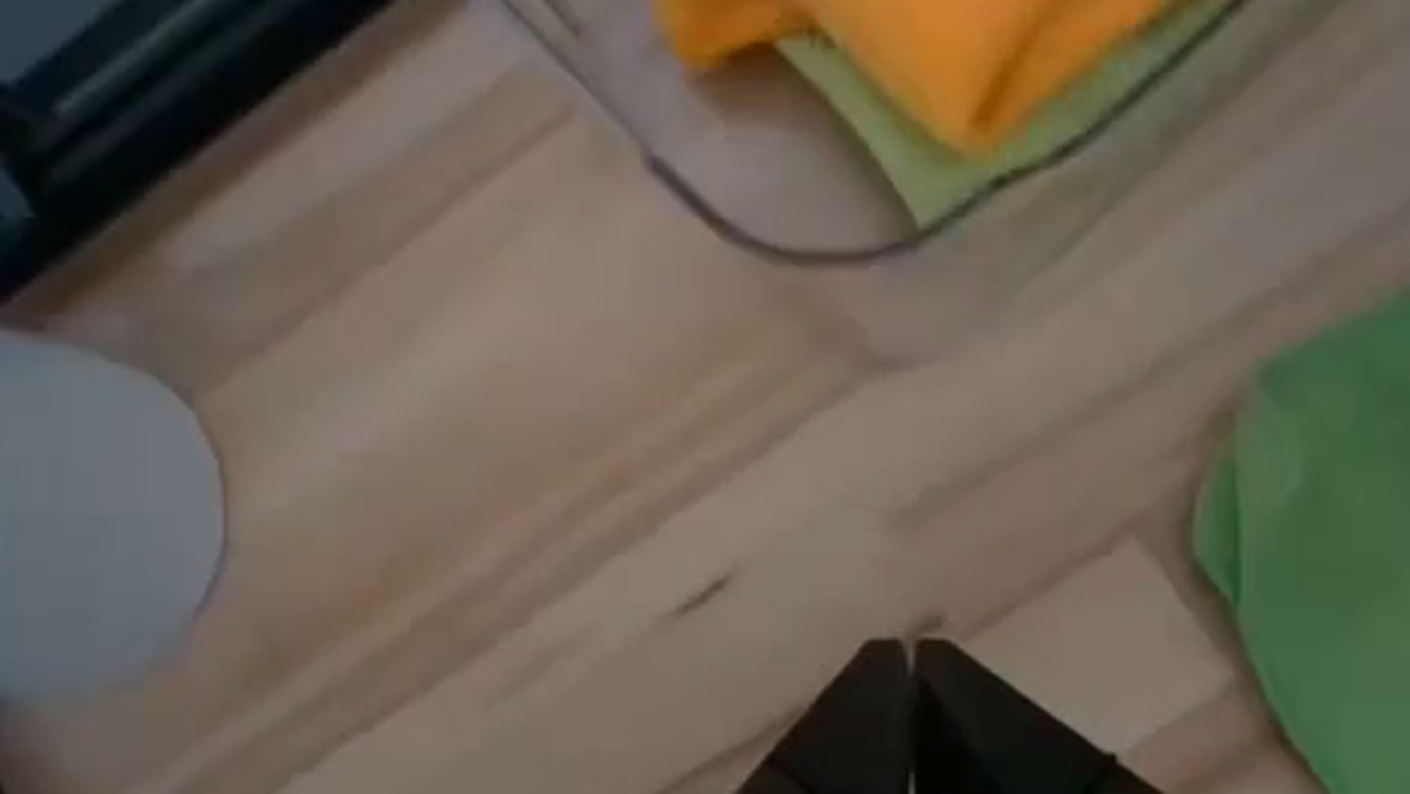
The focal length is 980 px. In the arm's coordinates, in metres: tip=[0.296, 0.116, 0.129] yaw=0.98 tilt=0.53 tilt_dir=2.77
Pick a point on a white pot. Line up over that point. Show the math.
White pot: at (7, 505)
Spot straight below the gripper: (942, 695)
Offset right in the picture ≈ -0.208 m
Offset up in the picture ≈ 0.043 m
Picture right, in the arm's axes = (cos(yaw), sin(yaw)) = (cos(0.98), sin(0.98)) = (0.557, 0.830)
Picture up, in the arm's axes = (-sin(yaw), cos(yaw)) = (-0.830, 0.557)
Move = offset right × picture right + offset up × picture up = -0.208 × (0.557, 0.830) + 0.043 × (-0.830, 0.557) = (-0.152, -0.149) m
Goal = tip + move = (0.296, 0.116) + (-0.152, -0.149) = (0.144, -0.033) m
Length of the move = √((-0.152)² + (-0.149)²) = 0.213 m
Lined up before the move (within 0.02 m)? 0.213 ≥ 0.02, so no
